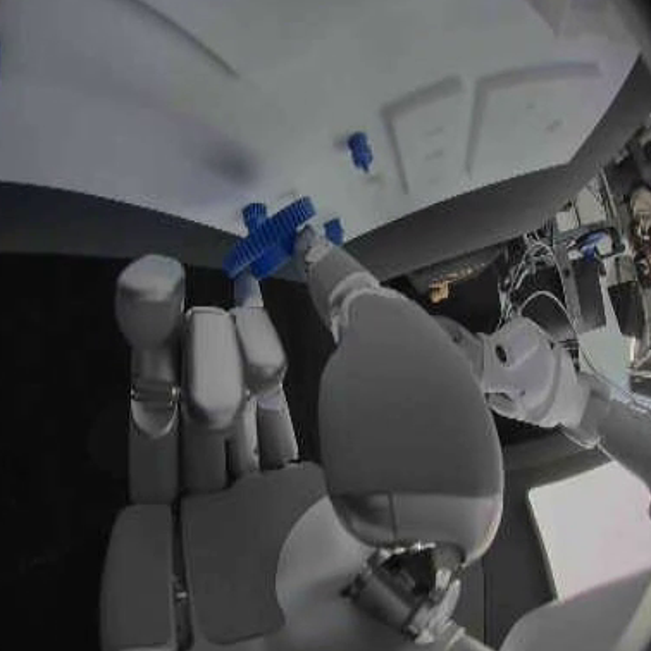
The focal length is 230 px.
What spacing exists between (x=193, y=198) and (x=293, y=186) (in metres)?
0.08

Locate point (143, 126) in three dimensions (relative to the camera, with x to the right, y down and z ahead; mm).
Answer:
(-89, -83, 78)

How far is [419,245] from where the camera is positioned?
0.44 metres

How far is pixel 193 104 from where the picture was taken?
82 mm

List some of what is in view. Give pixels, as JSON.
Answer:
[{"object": "board", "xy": [200, 59]}]

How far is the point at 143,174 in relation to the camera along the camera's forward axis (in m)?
0.10

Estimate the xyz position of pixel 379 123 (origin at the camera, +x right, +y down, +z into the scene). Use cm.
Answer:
(3.8, -10.6, 13.0)

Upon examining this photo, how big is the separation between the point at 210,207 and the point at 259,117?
0.08m

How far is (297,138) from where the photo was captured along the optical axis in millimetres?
128

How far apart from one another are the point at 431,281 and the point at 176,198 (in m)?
1.84

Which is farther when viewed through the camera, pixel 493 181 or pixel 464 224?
pixel 464 224

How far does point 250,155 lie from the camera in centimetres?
13.0

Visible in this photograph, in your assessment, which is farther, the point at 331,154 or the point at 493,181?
the point at 493,181

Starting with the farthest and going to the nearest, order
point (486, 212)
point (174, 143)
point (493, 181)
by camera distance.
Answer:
point (486, 212)
point (493, 181)
point (174, 143)

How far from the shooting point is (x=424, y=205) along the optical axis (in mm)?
259

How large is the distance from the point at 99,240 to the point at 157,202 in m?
0.08

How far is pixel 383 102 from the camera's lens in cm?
11.3

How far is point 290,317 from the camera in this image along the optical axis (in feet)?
2.95
